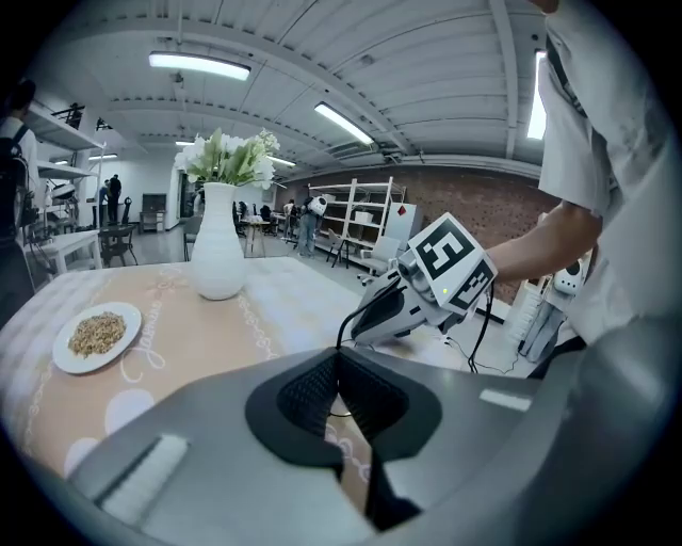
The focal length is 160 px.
**Question:** is the spot at pixel (366, 376) nearer to camera compared to the spot at pixel (367, 188)
Yes or no?
**Answer:** Yes.

**Question:** What's the depth to the spot at pixel (217, 322) (mm)?
**Answer:** Estimated at 206 millimeters.

**Question:** Please report the distance between the lens and the spot at pixel (438, 301). (Unit: mm)
**Answer:** It's 135 millimeters away.

